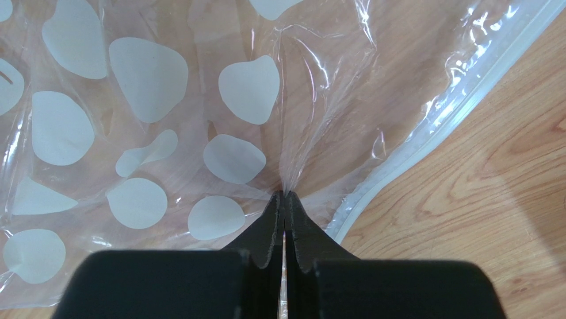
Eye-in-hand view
the surface at [529, 38] to the zipper at [425, 133] dist - 2.1 inches
